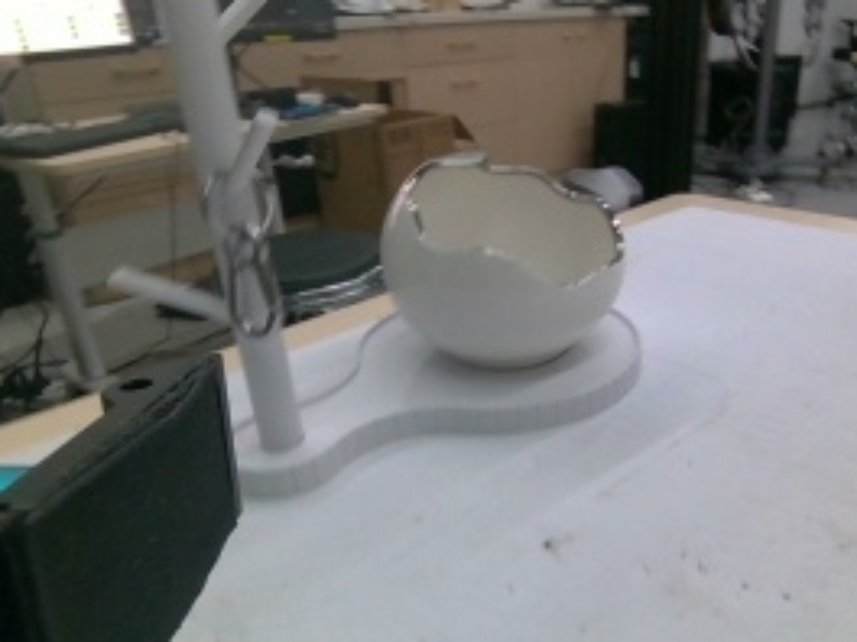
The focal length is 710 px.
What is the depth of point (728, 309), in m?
0.492
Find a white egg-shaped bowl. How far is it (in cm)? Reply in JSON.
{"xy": [491, 225], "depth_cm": 43.1}
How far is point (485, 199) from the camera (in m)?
0.420
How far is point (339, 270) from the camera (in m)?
1.187
